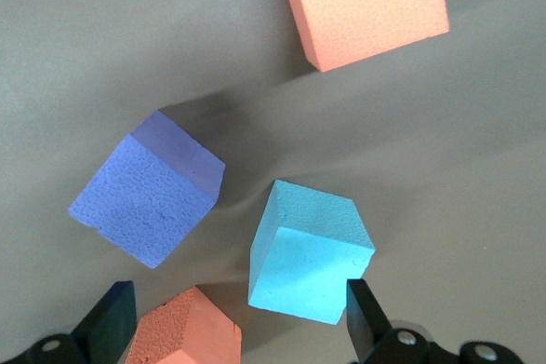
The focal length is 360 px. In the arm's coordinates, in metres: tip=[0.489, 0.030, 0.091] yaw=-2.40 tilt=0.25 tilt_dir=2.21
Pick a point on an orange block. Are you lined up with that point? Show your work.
Orange block: pixel (183, 339)
Spot straight below the gripper: (251, 189)
Error right in the image ≈ -0.047 m
Error up in the image ≈ -0.090 m
Image right, in the arm's axes = (cos(yaw), sin(yaw)) = (cos(-2.40), sin(-2.40)) = (-0.737, -0.675)
Image up, in the arm's axes = (-sin(yaw), cos(yaw)) = (0.675, -0.737)
Move = error right · image right + error up · image up = -0.047 · (-0.737, -0.675) + (-0.090) · (0.675, -0.737) = (-0.026, 0.098) m
Target = tip + move = (0.489, 0.030) + (-0.026, 0.098) = (0.463, 0.128) m
Distance to move = √((-0.026)² + 0.098²) = 0.101 m
Lined up (within 0.02 m)? 0.101 ≥ 0.02, so no
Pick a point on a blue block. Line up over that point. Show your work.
Blue block: pixel (310, 250)
Spot straight below the gripper: (251, 189)
Error right in the image ≈ 0.036 m
Error up in the image ≈ -0.010 m
Image right, in the arm's axes = (cos(yaw), sin(yaw)) = (cos(-2.40), sin(-2.40)) = (-0.737, -0.675)
Image up, in the arm's axes = (-sin(yaw), cos(yaw)) = (0.675, -0.737)
Move = error right · image right + error up · image up = 0.036 · (-0.737, -0.675) + (-0.010) · (0.675, -0.737) = (-0.033, -0.017) m
Target = tip + move = (0.489, 0.030) + (-0.033, -0.017) = (0.456, 0.013) m
Distance to move = √((-0.033)² + (-0.017)²) = 0.037 m
Lined up to begin with (within 0.02 m)? 0.037 ≥ 0.02, so no
